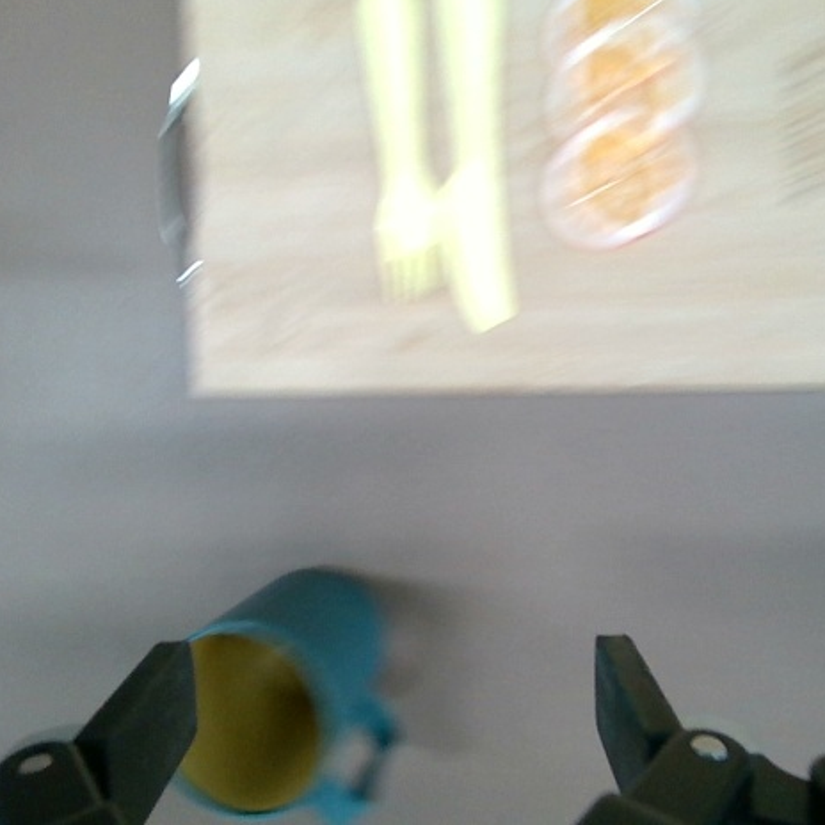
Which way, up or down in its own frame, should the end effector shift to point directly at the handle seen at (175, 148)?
up
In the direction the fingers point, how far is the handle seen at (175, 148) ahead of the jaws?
0.229 meters
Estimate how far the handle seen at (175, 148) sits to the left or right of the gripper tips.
left 0.131 meters
